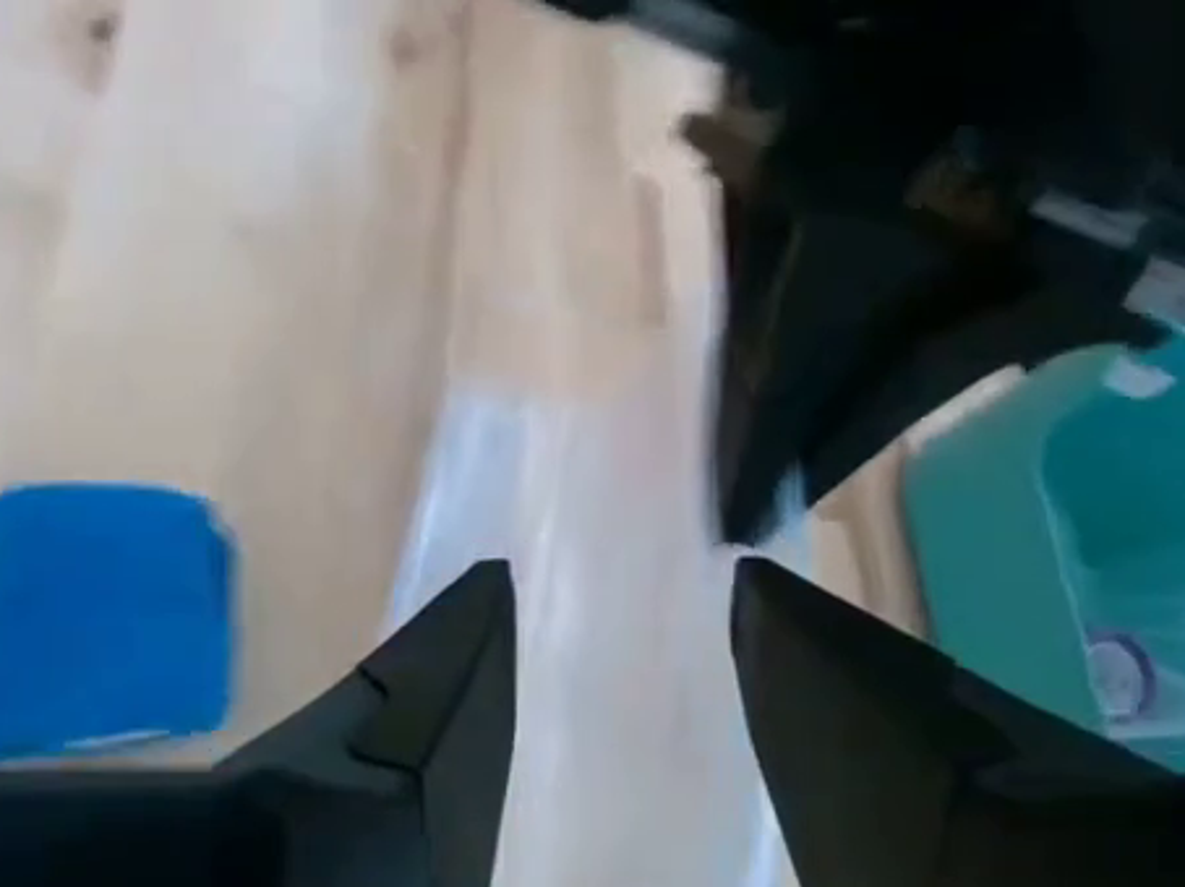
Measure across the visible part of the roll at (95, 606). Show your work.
Physical span ≈ 5.6 cm
Opposite edges: (95, 483), (95, 752)
Span in the image = 752 − 483 = 269 px
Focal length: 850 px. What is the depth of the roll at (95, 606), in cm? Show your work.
Distance from the camera = focal length × physical span ÷ span in the image = 850 × 5.6 ÷ 269 = 17.7 cm
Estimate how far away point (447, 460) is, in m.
0.29
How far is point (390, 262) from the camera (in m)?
0.31
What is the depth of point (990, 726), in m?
0.07
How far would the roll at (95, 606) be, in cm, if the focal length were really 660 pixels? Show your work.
Distance from the camera = focal length × physical span ÷ span in the image = 660 × 5.6 ÷ 269 = 13.7 cm
